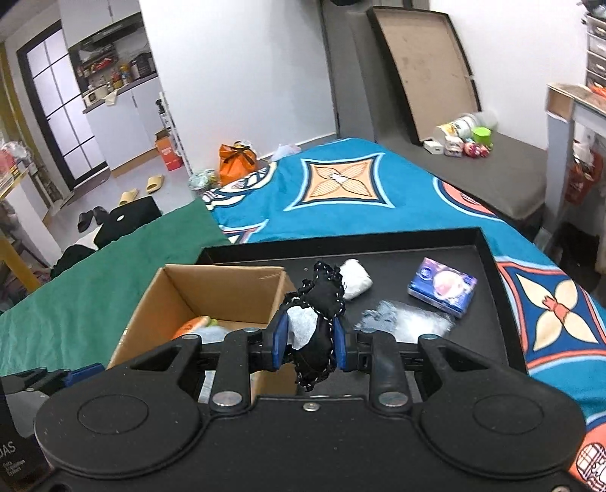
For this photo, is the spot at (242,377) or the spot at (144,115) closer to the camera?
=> The closer one is the spot at (242,377).
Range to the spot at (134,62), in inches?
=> Depth: 72 inches.
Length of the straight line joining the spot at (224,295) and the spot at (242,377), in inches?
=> It comes to 10 inches.
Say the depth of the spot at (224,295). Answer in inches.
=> Looks like 12 inches.
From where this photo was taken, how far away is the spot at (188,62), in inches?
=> Around 44 inches.
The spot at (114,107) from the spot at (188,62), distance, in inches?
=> About 53 inches, straight-line.
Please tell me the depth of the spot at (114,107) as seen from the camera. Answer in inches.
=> Roughly 72 inches.
